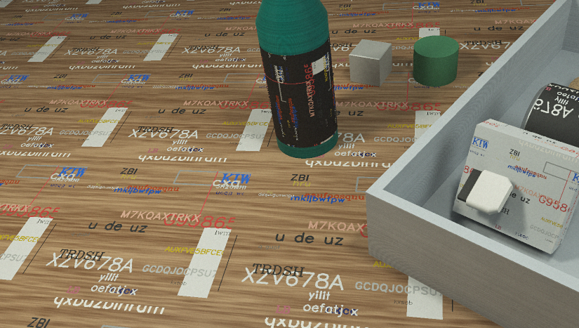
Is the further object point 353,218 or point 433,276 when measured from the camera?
point 353,218

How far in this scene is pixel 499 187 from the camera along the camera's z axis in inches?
17.27

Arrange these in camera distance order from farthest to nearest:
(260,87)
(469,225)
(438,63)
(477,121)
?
1. (260,87)
2. (438,63)
3. (477,121)
4. (469,225)

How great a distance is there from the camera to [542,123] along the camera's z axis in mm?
485

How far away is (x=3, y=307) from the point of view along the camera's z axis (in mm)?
487

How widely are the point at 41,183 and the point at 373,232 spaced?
376 millimetres

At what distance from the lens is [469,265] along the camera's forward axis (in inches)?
15.63

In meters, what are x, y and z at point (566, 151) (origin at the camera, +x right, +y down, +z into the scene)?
(0.210, -0.010, 0.422)

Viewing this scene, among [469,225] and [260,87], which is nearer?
[469,225]

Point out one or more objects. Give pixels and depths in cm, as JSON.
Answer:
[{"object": "box", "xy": [533, 179], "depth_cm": 43.5}, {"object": "cylinder", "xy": [435, 60], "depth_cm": 63.1}, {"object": "plug", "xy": [486, 191], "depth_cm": 44.3}, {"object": "block", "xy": [370, 62], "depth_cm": 65.1}]

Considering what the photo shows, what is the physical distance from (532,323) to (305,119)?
273mm

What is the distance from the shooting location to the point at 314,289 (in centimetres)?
45.9

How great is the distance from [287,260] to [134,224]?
163mm

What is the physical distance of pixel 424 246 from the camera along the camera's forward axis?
420mm

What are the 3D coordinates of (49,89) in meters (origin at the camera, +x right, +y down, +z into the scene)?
(-0.330, -0.102, 0.765)

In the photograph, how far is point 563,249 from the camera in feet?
1.488

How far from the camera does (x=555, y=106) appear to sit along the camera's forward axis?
1.581 feet

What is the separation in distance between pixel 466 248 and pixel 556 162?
0.340 ft
